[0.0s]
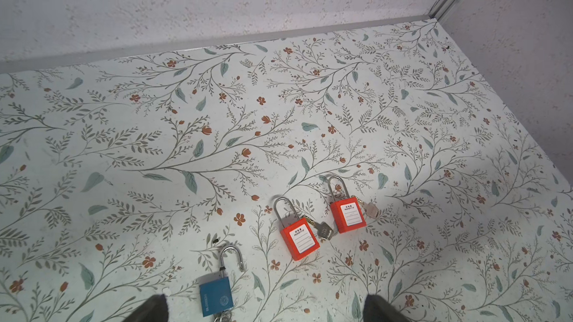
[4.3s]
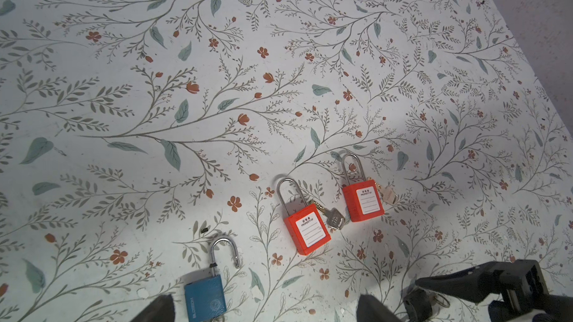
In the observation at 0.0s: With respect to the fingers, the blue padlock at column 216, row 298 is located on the left.
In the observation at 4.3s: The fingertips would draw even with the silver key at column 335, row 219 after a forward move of 0.165 m.
